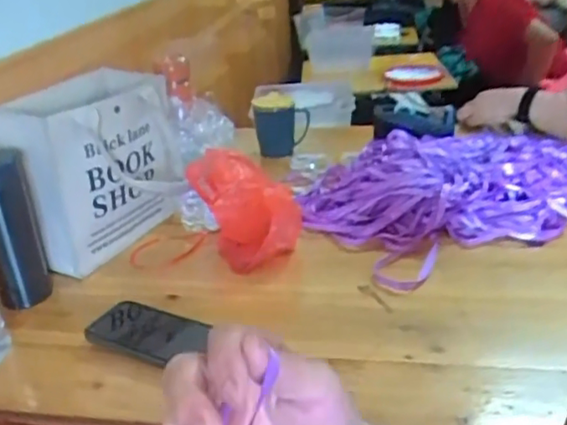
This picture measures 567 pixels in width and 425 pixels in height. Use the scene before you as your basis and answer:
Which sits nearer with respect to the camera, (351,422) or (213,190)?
(351,422)

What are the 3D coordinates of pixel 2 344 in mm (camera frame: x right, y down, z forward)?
(-327, 154, 681)

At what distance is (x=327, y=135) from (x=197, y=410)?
3.572ft

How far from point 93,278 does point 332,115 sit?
4.932 ft

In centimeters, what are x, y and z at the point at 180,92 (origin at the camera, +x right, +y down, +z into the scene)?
(-19.4, -22.7, 112.4)

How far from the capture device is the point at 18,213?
744mm

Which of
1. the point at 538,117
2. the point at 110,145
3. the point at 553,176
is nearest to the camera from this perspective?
the point at 110,145

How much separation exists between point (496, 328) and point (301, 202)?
370 mm

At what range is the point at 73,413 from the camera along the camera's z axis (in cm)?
58.5

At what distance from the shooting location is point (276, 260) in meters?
0.81

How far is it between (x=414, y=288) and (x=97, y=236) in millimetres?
437

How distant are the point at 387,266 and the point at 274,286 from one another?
0.15m

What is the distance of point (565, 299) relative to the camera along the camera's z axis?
723 millimetres

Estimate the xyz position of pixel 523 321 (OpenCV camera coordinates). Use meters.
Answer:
(0.265, 0.121, 0.686)

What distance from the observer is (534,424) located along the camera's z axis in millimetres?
546

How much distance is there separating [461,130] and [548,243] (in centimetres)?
47.9

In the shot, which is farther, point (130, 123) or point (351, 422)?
point (130, 123)

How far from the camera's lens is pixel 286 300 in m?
0.72

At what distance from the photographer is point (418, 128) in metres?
1.18

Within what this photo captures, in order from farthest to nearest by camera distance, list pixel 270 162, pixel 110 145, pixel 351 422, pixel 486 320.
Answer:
1. pixel 270 162
2. pixel 110 145
3. pixel 486 320
4. pixel 351 422

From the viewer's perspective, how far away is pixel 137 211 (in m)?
0.88

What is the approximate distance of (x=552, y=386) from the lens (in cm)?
58.0

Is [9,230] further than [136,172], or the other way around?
[136,172]
